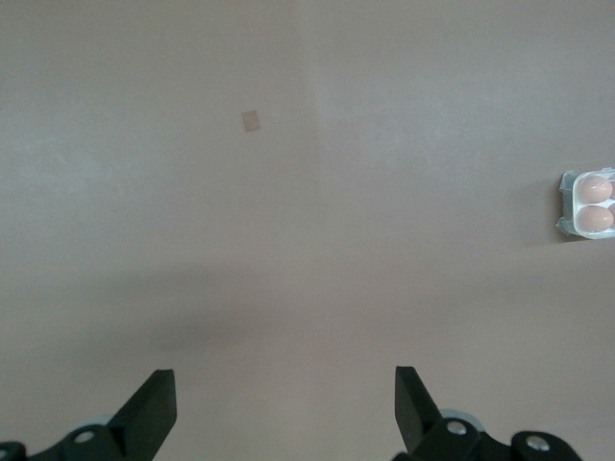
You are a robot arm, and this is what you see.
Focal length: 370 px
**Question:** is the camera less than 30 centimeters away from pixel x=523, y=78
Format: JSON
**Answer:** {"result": false}

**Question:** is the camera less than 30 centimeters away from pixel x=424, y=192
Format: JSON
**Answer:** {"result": false}

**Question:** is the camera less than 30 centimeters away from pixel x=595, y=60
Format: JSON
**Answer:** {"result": false}

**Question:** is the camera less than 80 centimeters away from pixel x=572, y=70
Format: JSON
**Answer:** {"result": true}

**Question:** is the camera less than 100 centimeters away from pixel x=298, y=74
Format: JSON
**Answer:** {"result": true}

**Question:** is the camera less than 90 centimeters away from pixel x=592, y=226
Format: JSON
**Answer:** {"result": true}

